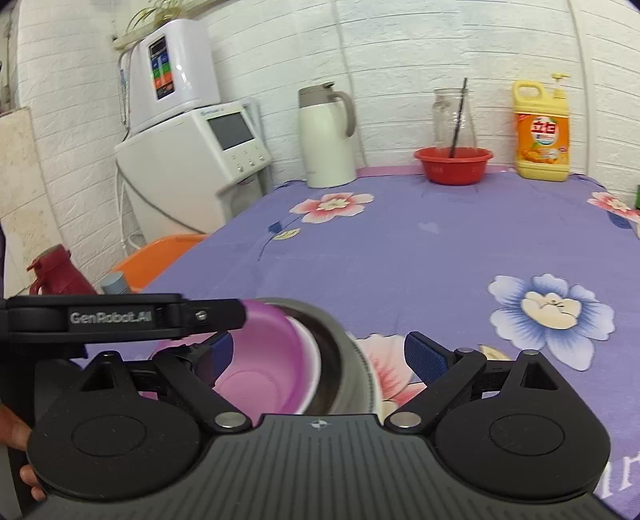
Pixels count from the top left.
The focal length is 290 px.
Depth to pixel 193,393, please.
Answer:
6.5 centimeters
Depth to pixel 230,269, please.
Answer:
41.4 centimeters
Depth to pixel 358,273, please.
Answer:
34.6 centimeters
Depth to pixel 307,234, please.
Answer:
47.4 centimeters
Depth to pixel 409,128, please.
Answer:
70.1 centimeters
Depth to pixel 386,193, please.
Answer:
59.4 centimeters
